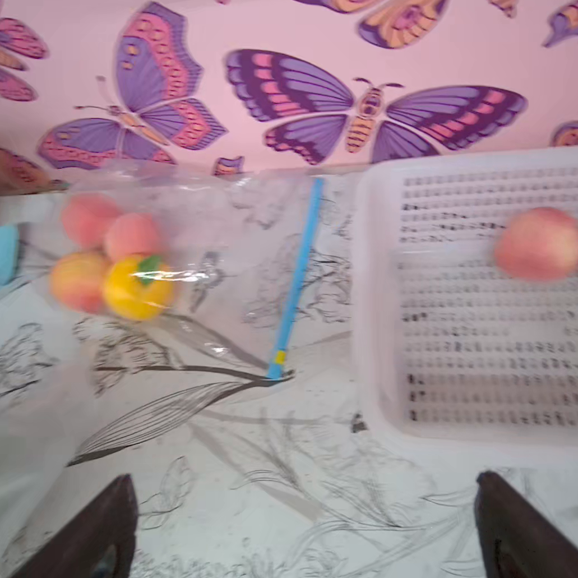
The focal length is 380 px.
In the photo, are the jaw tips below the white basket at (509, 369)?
yes
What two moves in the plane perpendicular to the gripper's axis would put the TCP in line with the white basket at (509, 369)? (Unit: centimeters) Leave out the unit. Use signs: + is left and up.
-19.5, -14.3
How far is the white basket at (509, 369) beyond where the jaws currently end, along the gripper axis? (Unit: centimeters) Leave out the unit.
22.9
